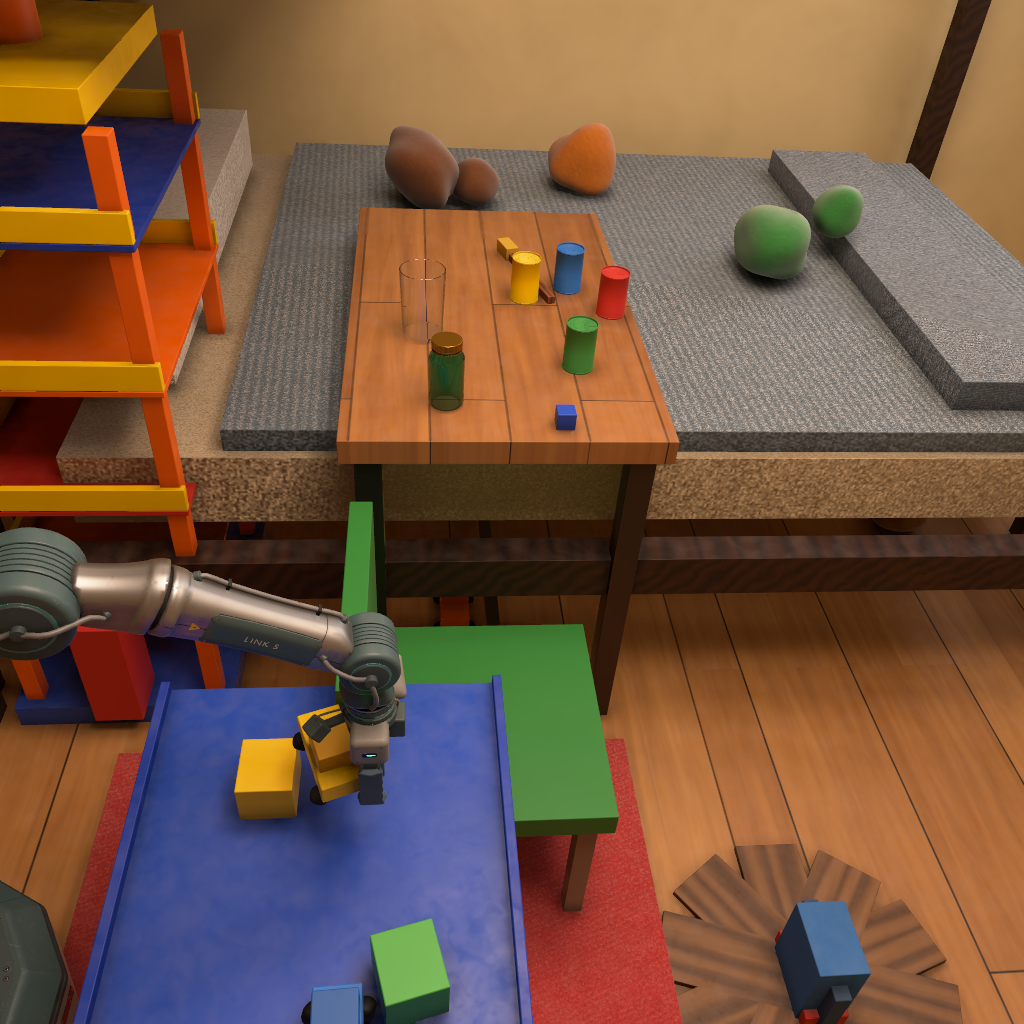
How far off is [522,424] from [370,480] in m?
0.29

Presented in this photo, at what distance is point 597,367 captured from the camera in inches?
73.10

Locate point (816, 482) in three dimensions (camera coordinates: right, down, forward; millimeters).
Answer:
(625, -61, 1951)

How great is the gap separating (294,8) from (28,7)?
5.307ft

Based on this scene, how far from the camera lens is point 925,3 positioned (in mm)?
3020

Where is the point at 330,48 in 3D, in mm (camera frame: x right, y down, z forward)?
(-567, -1447, 2965)

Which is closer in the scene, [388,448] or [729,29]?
[388,448]

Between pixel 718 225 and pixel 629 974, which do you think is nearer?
pixel 629 974

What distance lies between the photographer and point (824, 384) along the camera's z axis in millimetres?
2034

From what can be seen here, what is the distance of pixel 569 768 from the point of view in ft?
5.42

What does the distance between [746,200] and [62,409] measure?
196.5 cm

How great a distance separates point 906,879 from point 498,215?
177.4 cm

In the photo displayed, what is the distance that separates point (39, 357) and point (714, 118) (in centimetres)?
240.3

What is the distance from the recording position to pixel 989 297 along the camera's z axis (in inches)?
88.62

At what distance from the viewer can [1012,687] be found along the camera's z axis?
235.2 cm

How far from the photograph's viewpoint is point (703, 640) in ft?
7.90

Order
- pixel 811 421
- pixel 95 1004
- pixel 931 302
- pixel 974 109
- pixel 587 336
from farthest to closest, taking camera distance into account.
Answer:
pixel 974 109, pixel 931 302, pixel 811 421, pixel 587 336, pixel 95 1004

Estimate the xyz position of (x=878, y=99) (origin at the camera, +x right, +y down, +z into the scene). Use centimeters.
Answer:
(123.6, -139.1, 320.3)

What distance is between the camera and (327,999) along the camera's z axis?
110.2 centimetres

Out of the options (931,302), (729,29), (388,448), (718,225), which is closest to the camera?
(388,448)

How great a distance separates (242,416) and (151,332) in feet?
0.97

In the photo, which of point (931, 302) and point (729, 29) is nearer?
point (931, 302)

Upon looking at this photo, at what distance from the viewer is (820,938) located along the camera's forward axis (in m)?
1.64
